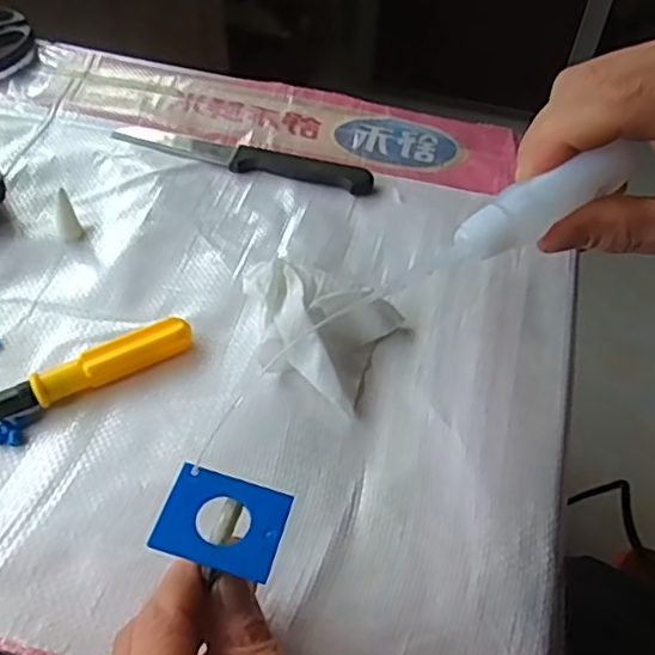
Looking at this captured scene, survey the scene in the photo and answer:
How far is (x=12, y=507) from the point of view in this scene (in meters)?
0.32

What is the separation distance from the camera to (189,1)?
161.2 centimetres

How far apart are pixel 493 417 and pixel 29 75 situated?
0.42 meters

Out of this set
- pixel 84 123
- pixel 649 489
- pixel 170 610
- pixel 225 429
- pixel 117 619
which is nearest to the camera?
pixel 170 610

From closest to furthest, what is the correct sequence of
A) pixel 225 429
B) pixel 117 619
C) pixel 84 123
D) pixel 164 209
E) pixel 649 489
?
pixel 117 619, pixel 225 429, pixel 164 209, pixel 84 123, pixel 649 489

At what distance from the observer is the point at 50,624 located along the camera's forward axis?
0.29 m

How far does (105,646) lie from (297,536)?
8.9 cm

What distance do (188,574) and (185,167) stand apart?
30.0cm

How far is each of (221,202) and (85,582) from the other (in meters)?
0.24

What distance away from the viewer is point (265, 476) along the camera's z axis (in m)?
0.33

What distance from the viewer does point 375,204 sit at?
1.474 ft

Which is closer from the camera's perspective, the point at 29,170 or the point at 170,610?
the point at 170,610

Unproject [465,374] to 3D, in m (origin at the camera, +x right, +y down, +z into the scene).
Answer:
(0.072, 0.025, 0.366)

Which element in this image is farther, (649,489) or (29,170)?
(649,489)

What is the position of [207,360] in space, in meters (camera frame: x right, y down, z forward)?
(-0.063, 0.017, 0.370)

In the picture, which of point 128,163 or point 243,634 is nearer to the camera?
point 243,634

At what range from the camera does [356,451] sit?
34.1cm

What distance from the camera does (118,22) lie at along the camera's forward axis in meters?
1.58

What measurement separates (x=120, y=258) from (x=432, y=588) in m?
0.25

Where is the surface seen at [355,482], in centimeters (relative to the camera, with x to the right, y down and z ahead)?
(1.3, 7.3, 33.1)

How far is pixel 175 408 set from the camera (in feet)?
1.15

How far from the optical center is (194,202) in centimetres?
44.7

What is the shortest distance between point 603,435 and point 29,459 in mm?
1545
